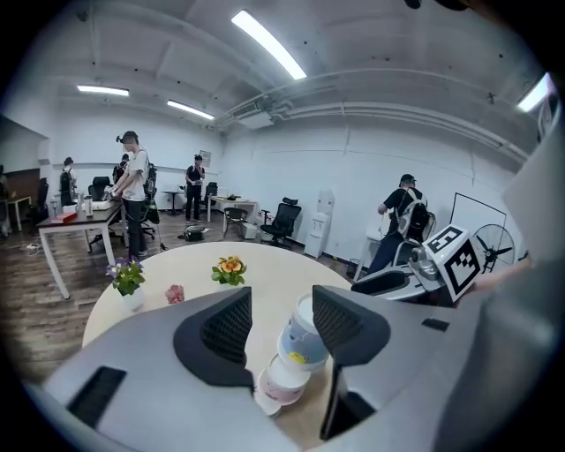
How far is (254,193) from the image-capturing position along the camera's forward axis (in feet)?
11.806

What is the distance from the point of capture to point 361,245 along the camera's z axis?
2.194 metres

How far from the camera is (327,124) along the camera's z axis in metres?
2.411

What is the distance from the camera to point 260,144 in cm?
347.2

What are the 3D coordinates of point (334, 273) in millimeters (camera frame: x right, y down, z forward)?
(281, 266, 653)

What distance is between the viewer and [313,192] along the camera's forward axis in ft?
8.776

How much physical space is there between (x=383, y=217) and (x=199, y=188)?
4.155m

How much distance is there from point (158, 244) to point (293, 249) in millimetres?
2572

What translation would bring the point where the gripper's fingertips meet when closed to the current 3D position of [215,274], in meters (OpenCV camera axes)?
(-0.201, 0.098, 0.249)

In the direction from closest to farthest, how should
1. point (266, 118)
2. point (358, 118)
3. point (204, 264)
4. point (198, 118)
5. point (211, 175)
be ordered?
point (204, 264), point (358, 118), point (266, 118), point (198, 118), point (211, 175)

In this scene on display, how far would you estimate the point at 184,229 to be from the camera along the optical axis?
2.649 m

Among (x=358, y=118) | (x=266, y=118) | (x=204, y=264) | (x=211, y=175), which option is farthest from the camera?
(x=211, y=175)

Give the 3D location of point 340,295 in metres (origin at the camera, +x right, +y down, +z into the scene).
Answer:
(0.044, 0.053, 0.086)

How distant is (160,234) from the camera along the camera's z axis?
2140mm

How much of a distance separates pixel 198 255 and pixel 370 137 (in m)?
3.093

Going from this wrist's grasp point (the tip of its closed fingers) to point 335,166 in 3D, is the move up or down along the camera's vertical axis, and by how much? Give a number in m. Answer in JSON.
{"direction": "up", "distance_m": 1.175}

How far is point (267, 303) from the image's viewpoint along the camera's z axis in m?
0.407

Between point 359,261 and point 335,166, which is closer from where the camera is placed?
point 359,261

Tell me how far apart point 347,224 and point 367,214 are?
40.6cm

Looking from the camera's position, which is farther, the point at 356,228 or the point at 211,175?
the point at 211,175

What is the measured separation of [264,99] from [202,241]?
3315 millimetres

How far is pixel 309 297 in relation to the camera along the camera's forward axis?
0.144 metres

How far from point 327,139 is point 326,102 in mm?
738

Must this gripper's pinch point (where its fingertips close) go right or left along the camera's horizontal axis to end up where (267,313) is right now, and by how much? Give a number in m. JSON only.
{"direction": "left", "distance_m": 0.048}

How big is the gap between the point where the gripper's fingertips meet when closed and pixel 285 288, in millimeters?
437

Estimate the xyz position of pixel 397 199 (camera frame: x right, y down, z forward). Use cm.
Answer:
(121.8, -24.1, 112.1)

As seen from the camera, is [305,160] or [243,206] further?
[243,206]
